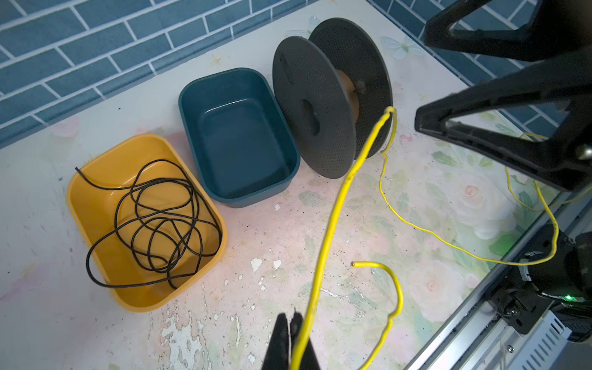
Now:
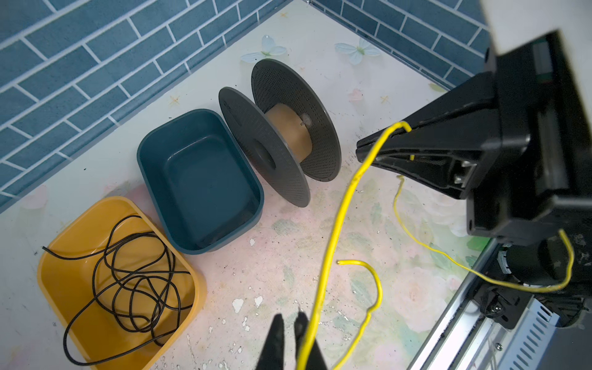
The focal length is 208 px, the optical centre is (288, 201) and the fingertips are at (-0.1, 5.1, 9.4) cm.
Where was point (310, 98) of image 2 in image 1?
[374, 61]
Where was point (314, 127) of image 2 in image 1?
[367, 96]
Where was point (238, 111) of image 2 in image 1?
[296, 65]
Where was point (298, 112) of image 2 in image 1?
[353, 78]
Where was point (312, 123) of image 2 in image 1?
[366, 91]
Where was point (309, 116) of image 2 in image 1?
[365, 83]
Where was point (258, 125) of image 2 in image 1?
[318, 79]
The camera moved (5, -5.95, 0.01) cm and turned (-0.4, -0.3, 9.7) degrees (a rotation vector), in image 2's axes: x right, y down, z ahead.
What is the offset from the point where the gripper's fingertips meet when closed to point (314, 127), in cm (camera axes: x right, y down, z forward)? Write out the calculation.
Match in image 1: (367, 96)
Lens distortion: small
Without the rotation = (367, 96) rotated by (0.4, 0.3, -9.7) degrees = (349, 82)
Parallax in y = 82 − 127 = -45 px
Pixels from centre = 82 − 201 = -119 px
Depth = (focal length × move down − pixels from centre × move ahead) / parallax = (208 × (-5.95) − (-119) × 0.01) / (-45) = (-1237.6 − (-1.19)) / (-45) = -1236.41 / (-45) = 27.5 cm
Right of the camera ≈ 3.5 cm
Down from the camera ≈ -9.2 cm
Offset = (right, down, depth) − fingertips = (3.5, -9.2, 27.5) − (-0.1, 5.1, 9.4) = (3.6, -14.3, 18.1) cm
Would closing now pinch that exact spot? no
